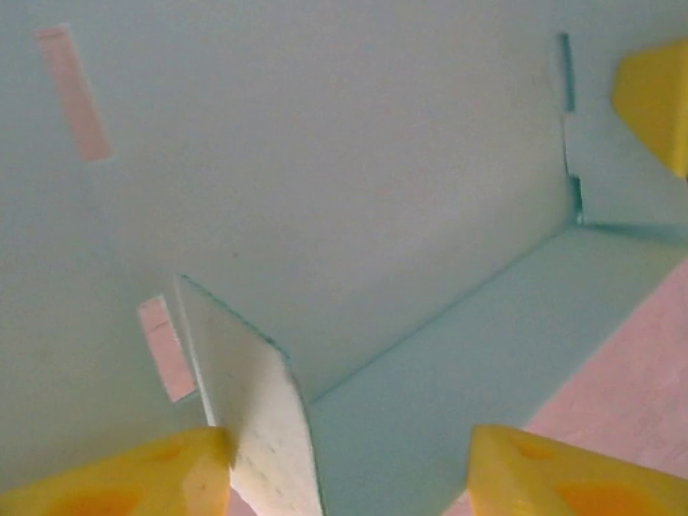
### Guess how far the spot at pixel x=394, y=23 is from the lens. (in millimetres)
130 mm

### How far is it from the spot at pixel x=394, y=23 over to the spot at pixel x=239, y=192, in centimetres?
5.8 cm

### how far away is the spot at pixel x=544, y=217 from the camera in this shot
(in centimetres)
18.0 cm

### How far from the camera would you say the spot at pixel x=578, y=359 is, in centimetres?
13.6 cm

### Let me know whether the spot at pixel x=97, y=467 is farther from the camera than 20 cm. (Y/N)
N

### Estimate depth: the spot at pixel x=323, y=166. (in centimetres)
12.6 cm

